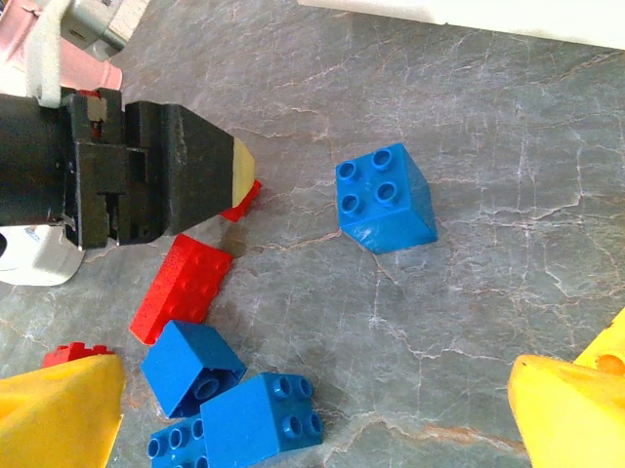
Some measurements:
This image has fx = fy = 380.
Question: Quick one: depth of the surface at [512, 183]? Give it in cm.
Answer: Approx. 16.7 cm.

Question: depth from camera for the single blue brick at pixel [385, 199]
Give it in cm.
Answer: Approx. 15.2 cm.

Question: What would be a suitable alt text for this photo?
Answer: Toy building bricks lie scattered on a dark, stone-patterned surface near robotic gripper parts.

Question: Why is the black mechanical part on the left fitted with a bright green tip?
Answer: The tip of the black mechanical part is not green; it is a pale yellow or tan colour.

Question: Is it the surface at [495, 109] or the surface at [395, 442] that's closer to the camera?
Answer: The surface at [395, 442].

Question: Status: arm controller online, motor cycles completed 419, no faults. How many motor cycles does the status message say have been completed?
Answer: The status message says 419 motor cycles have been completed.

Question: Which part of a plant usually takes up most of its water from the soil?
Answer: The roots

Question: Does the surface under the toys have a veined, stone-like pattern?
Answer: Yes, it does.

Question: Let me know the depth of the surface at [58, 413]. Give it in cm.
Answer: Approx. 7.1 cm.

